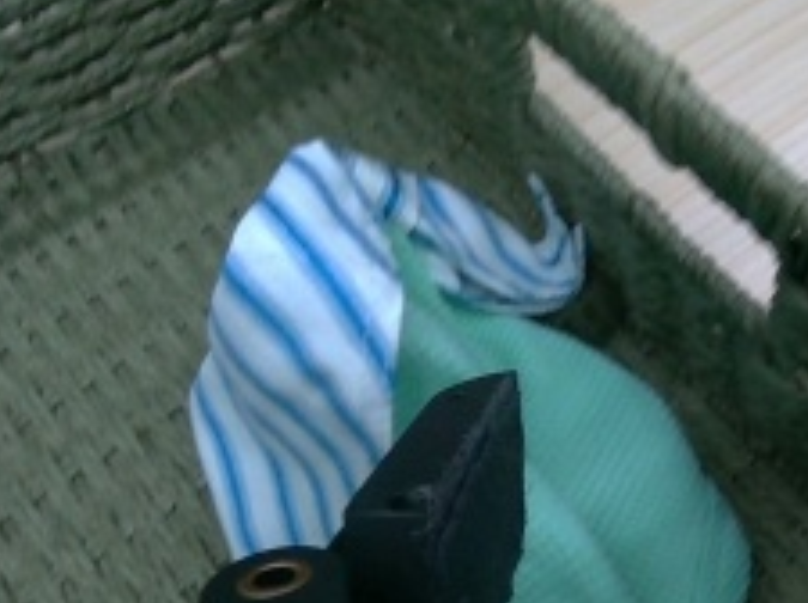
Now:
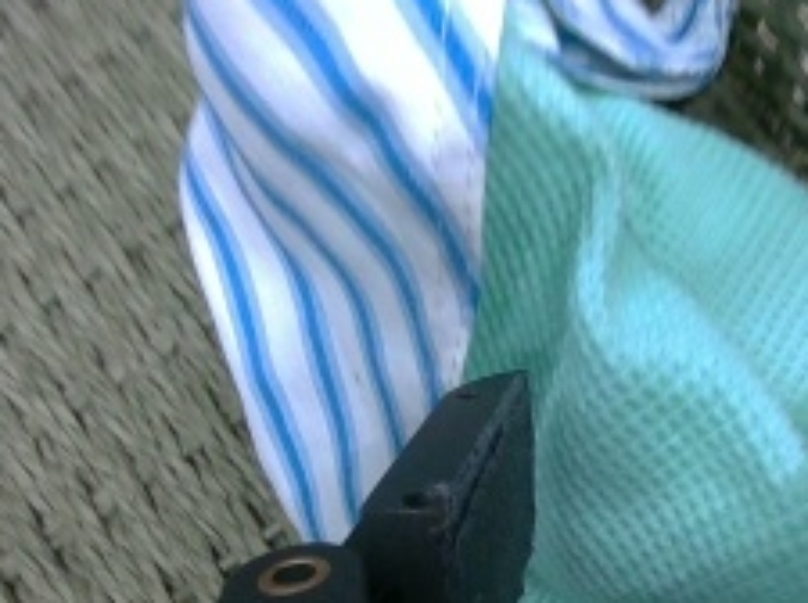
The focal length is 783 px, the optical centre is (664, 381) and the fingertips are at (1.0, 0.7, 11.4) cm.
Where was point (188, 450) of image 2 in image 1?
[183, 587]
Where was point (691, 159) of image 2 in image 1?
[554, 362]
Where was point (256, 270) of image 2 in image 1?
[245, 460]
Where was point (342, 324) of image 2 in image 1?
[304, 497]
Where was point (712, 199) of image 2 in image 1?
[567, 392]
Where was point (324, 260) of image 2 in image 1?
[293, 456]
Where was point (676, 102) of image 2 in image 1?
[548, 315]
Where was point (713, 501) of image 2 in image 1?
out of view
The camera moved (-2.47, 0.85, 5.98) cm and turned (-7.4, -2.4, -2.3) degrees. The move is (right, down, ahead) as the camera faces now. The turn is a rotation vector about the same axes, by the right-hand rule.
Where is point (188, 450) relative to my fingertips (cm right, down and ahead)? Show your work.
In image 1: (183, 587)
Lens distortion: too large to triangulate
Depth ~ 16.1 cm
Right of the camera = (x - centre x) * depth / focal length = (188 - 664) * 16.1 / 783 = -9.8 cm
Down from the camera = (y - centre y) * depth / focal length = (450 - 381) * 16.1 / 783 = 1.4 cm
Offset = (right, down, depth) - fingertips = (-9.8, 1.4, 16.1) - (1.0, 0.7, 11.4) = (-10.8, 0.7, 4.7) cm
Between the fingers? no
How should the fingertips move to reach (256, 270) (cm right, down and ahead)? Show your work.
In image 1: (245, 460)
Lens distortion: small
Without the rotation = (245, 460) rotated by (7.4, 2.4, 2.3) degrees = (287, 342)
Parallax in y = 342 - 270 = 72 px
Pixels from centre = 342 - 381 = -39 px
Depth = (focal length * move down - pixels from centre * move ahead) / parallax = (783 * 0.85 - (-39) * 5.98) / 72 = (665.55 - (-233.22)) / 72 = 898.77 / 72 = 12.5 cm
Right of the camera = (x - centre x) * depth / focal length = (256 - 664) * 12.5 / 783 = -6.5 cm
Down from the camera = (y - centre y) * depth / focal length = (270 - 381) * 12.5 / 783 = -1.8 cm
Offset = (right, down, depth) - fingertips = (-6.5, -1.8, 12.5) - (1.0, 0.7, 11.4) = (-7.5, -2.5, 1.1) cm
Between the fingers? no
